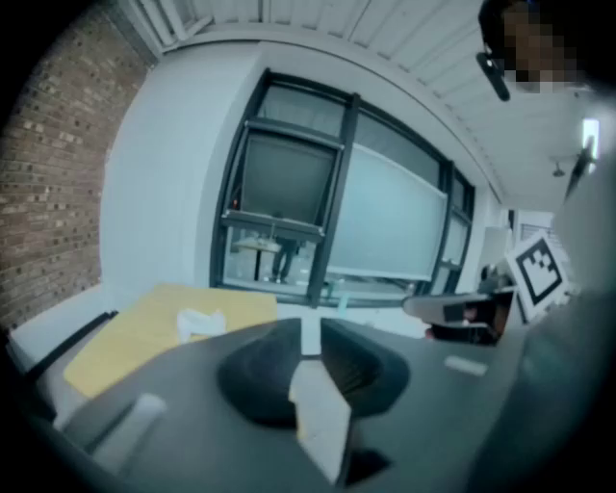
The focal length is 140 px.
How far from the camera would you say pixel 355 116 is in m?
1.054

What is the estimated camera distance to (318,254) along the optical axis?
1270 mm

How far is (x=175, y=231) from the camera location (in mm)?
725

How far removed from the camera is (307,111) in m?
1.172

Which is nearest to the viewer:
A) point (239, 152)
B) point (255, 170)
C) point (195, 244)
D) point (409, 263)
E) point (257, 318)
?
point (257, 318)

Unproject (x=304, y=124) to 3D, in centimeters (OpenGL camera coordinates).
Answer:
(-4.9, 121.6, -121.1)

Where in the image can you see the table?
(134, 337)

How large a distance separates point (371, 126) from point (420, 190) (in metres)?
0.930

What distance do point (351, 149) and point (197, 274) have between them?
1557 millimetres

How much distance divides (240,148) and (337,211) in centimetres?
94.2

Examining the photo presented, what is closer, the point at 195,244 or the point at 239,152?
the point at 195,244

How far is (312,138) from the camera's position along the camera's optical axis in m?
1.050

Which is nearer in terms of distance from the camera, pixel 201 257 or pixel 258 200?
pixel 201 257

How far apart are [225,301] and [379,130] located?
2059mm

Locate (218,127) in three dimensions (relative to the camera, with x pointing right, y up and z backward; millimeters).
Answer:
(-581, 751, -679)

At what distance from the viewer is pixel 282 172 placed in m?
1.234

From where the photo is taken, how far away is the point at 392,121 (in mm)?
1213

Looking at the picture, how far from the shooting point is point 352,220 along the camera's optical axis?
1.305 metres
